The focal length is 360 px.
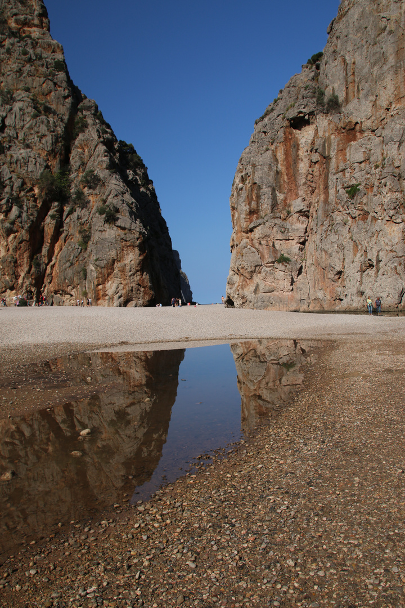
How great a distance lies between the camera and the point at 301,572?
3145mm

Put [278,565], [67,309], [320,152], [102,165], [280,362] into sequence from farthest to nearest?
[102,165], [320,152], [67,309], [280,362], [278,565]

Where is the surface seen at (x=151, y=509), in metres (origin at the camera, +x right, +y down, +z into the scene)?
(-0.63, 2.51, 4.39)

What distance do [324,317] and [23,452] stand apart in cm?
2391

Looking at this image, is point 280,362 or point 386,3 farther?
point 386,3

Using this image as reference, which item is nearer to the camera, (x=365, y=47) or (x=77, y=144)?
(x=365, y=47)

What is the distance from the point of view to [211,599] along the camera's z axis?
9.66ft

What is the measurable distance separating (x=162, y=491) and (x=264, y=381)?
6327 millimetres

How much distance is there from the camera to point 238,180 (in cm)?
4312

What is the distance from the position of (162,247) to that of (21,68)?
31440 millimetres

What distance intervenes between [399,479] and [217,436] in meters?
3.14

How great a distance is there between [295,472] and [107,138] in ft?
175

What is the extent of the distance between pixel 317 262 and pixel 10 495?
35.1m

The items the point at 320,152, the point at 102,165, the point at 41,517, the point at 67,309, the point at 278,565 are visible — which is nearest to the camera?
the point at 278,565

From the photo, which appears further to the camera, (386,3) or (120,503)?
(386,3)

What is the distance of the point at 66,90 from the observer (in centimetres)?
4853

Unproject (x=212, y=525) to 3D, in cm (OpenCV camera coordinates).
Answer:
(11, 243, 395)

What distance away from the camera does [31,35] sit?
165ft

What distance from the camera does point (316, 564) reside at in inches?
127

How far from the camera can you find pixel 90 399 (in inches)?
365

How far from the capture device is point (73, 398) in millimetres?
9383

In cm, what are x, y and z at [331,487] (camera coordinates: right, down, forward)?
(159, 228, 445)

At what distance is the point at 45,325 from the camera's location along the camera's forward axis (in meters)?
21.8
